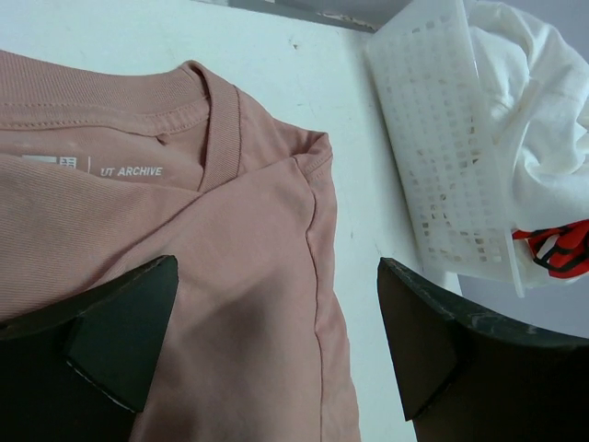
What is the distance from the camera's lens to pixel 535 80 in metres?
0.300

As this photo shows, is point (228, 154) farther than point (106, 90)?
Yes

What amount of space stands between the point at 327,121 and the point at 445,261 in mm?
236

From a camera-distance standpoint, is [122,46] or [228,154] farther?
[228,154]

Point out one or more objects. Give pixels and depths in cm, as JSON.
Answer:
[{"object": "collar", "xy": [216, 120], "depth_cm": 17.6}]

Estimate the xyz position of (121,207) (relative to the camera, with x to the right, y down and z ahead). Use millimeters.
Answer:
(-61, -6, 132)

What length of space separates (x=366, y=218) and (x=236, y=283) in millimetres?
178

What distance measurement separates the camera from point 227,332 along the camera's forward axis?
0.171 meters

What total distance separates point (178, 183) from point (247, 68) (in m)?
0.097

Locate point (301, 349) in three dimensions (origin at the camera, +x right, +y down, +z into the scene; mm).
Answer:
(8, 73, 212)

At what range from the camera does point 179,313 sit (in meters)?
0.150

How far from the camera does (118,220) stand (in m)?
0.131

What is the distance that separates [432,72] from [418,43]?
3.0cm

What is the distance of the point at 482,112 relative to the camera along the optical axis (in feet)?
1.053

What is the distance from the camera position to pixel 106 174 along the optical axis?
13.2 cm

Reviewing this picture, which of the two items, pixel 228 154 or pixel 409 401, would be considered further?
pixel 228 154

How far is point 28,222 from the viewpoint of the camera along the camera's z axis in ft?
0.363

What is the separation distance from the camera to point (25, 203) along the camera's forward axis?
4.33 inches
